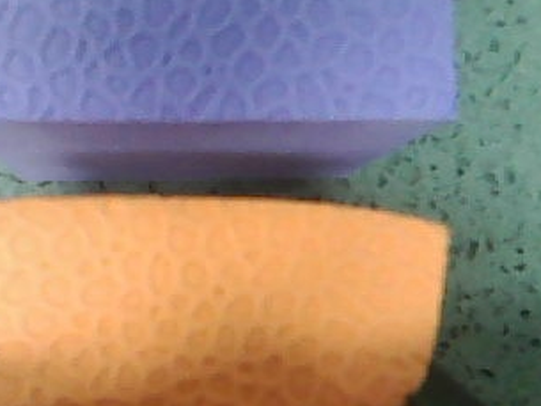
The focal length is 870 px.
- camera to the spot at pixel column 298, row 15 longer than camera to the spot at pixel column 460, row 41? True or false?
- False.
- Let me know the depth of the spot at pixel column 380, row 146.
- 12.6cm.
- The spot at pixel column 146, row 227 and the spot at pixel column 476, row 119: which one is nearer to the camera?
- The spot at pixel column 146, row 227.
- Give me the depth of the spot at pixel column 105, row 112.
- 10.1cm.
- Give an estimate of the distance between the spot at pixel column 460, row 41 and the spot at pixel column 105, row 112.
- 9.0cm.
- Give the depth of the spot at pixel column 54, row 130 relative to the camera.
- 10.6cm.
